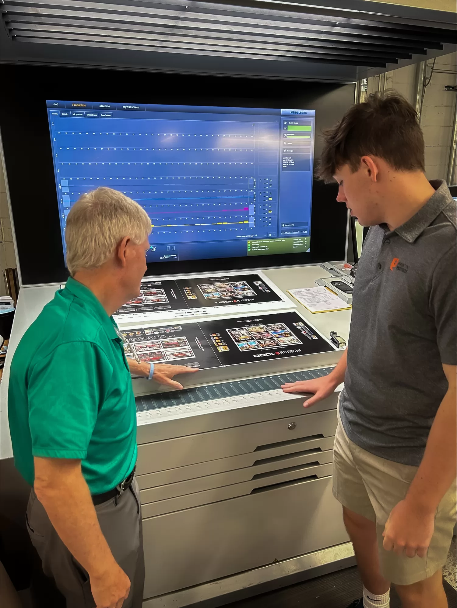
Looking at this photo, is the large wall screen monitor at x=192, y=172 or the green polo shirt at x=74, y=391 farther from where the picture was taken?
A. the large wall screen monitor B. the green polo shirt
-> A.
